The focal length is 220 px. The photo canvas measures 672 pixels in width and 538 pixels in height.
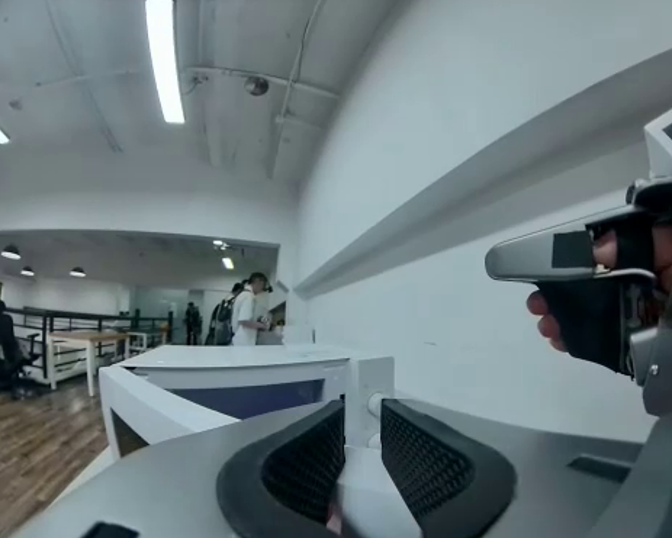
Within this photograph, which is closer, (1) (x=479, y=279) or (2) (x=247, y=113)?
(1) (x=479, y=279)

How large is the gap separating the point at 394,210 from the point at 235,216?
2.598m

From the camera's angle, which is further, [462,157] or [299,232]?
[299,232]

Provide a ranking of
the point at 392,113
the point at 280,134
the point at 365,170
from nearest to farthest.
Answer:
1. the point at 392,113
2. the point at 365,170
3. the point at 280,134

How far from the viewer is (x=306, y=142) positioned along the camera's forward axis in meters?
2.400

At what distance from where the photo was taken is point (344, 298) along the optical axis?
1.590 m

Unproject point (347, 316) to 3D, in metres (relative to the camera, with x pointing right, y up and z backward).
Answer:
(0.079, -0.335, -1.507)

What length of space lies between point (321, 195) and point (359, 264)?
82.8cm

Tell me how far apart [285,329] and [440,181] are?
1.949 metres

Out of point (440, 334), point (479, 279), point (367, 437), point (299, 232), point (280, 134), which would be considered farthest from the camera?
point (299, 232)

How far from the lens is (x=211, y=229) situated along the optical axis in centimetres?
268.9

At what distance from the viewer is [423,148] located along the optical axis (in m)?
0.669

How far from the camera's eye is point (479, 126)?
1.484 ft

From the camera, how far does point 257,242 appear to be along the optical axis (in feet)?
9.557

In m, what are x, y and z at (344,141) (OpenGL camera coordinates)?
(0.047, 0.914, -1.473)

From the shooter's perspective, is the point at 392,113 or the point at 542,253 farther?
the point at 392,113

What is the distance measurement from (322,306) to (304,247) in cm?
69.6

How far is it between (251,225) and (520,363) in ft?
10.010

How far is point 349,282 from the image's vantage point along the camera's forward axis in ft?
5.051

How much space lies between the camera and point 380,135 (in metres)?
0.975

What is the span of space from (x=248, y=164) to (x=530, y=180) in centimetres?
330.4

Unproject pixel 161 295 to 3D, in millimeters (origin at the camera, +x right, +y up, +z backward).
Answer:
(-3821, -481, -4196)

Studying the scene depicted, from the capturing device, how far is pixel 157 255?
4102 mm
